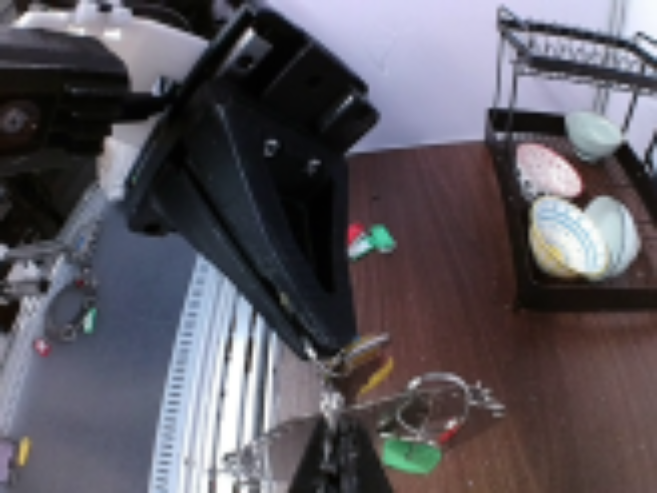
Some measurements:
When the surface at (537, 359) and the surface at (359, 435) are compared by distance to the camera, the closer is the surface at (359, 435).
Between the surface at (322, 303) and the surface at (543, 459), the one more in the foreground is the surface at (322, 303).
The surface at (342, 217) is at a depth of 12.5 centimeters.
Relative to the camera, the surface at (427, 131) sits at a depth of 68.5 centimeters.
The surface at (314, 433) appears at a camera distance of 8.0 centimeters.
